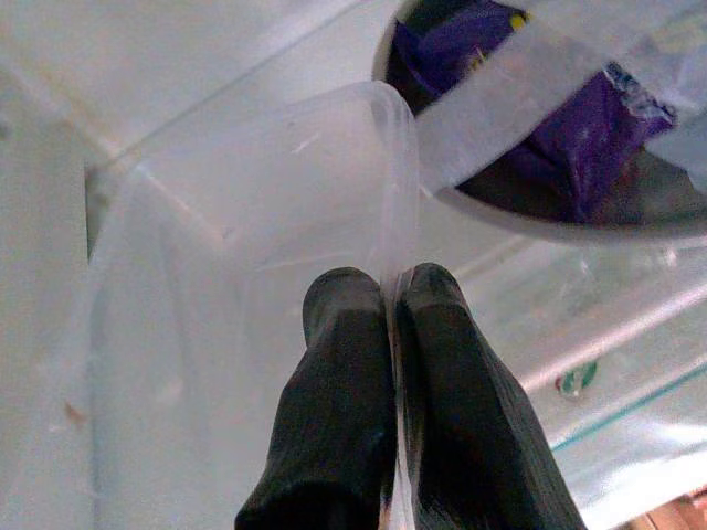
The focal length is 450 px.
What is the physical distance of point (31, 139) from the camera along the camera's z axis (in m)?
0.228

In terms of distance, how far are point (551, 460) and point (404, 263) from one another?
52 millimetres

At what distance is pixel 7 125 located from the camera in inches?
8.68

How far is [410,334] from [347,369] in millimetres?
16

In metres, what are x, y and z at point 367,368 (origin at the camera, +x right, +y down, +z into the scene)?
(0.002, 0.015, 0.062)

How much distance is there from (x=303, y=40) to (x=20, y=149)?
0.517 ft

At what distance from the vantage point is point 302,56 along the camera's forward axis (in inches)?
10.14

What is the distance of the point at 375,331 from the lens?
70mm

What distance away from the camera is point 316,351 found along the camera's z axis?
0.222 feet

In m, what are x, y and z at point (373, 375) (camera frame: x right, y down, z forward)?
(0.003, 0.016, 0.062)

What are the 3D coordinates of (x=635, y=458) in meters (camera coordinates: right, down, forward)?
(0.254, 0.177, 0.402)

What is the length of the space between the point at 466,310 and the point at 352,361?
2.4 centimetres

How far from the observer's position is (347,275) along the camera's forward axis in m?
0.094

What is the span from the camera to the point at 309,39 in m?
0.255

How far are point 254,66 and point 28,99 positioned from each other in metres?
0.116

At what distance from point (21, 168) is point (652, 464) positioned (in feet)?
1.693

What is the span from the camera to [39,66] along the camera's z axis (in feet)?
0.725

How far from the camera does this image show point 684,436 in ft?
1.305
